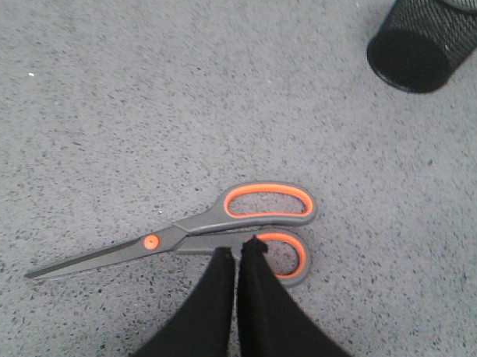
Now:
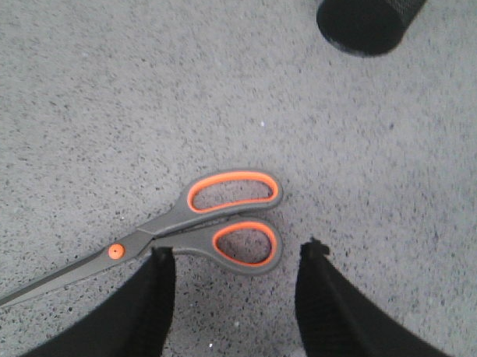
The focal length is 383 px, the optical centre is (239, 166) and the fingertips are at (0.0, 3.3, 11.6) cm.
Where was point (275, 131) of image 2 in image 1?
[315, 151]
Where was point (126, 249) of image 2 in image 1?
[161, 241]
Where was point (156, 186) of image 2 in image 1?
[195, 187]
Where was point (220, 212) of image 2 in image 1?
[254, 220]
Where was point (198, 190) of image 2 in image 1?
[234, 197]
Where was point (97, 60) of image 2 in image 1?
[156, 63]
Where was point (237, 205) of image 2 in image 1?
[271, 216]
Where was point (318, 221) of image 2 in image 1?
[348, 244]
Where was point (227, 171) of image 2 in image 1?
[265, 182]
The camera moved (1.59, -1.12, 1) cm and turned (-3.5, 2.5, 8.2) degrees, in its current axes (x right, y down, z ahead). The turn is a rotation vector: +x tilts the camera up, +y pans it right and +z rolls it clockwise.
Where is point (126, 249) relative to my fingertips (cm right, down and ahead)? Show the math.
Match in image 1: (161, 241)
Lens distortion: small
Without the rotation = (161, 241) rotated by (3.5, -2.5, -8.2) degrees = (154, 229)
Disparity in x = 154 - 126 = 28 px
Pixels from centre = 154 - 239 = -85 px
Depth = (focal length * move right - pixels from centre * move ahead) / disparity = (383 * 1.59 - (-85) * 1) / 28 = (608.97 - (-85)) / 28 = 693.97 / 28 = 24.8 cm
Right of the camera = (x - centre x) * depth / focal length = (126 - 239) * 24.8 / 383 = -7.3 cm
Down from the camera = (y - centre y) * depth / focal length = (249 - 166) * 24.8 / 383 = 5.4 cm
From the fingertips = (right, down, depth) - fingertips = (-7.3, 5.4, 24.8) - (0.0, 3.3, 11.6) = (-7.3, 2.1, 13.2) cm
Between the fingers? no
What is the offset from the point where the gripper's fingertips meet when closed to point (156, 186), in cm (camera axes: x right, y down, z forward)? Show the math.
Match in image 1: (195, 187)
Lens distortion: small
Without the rotation = (195, 187) rotated by (3.5, -2.5, -8.2) degrees = (180, 171)
Disparity in x = 180 - 156 = 24 px
Pixels from centre = 180 - 239 = -59 px
Depth = (focal length * move right - pixels from centre * move ahead) / disparity = (383 * 1.59 - (-59) * 1) / 24 = (608.97 - (-59)) / 24 = 667.97 / 24 = 27.8 cm
Right of the camera = (x - centre x) * depth / focal length = (156 - 239) * 27.8 / 383 = -6.0 cm
Down from the camera = (y - centre y) * depth / focal length = (186 - 166) * 27.8 / 383 = 1.5 cm
From the fingertips = (right, down, depth) - fingertips = (-6.0, 1.5, 27.8) - (0.0, 3.3, 11.6) = (-6.0, -1.8, 16.2) cm
Between the fingers? no
